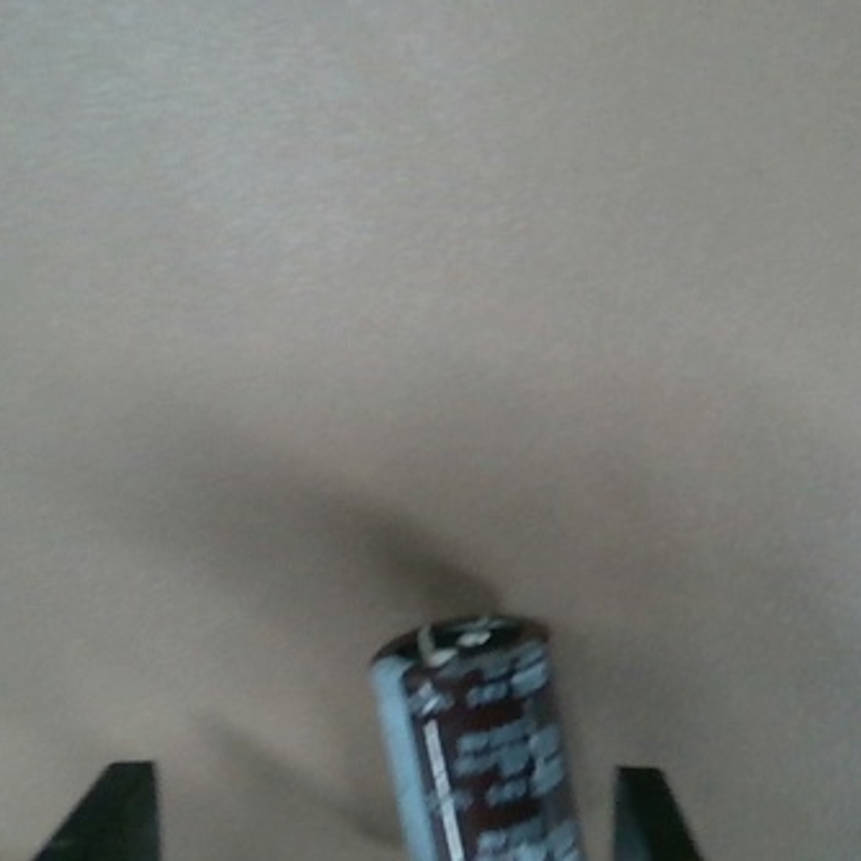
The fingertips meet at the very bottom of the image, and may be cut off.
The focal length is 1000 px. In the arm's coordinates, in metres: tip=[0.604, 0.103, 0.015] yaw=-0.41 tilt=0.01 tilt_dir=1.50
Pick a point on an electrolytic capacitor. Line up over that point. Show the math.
Electrolytic capacitor: pixel (480, 779)
Spot straight below the gripper: (392, 785)
Offset right in the image ≈ 0.015 m
Offset up in the image ≈ 0.012 m
Image right, in the arm's axes = (cos(yaw), sin(yaw)) = (cos(-0.41), sin(-0.41)) = (0.917, -0.399)
Image up, in the arm's axes = (-sin(yaw), cos(yaw)) = (0.399, 0.917)
Move = offset right × image right + offset up × image up = 0.015 × (0.917, -0.399) + 0.012 × (0.399, 0.917) = (0.019, 0.005) m
Goal = tip + move = (0.604, 0.103) + (0.019, 0.005) = (0.623, 0.108) m
Length of the move = √(0.019² + 0.005²) = 0.01965 m
Lined up before the move (within 0.02 m)? 0.01965 < 0.02, so yes
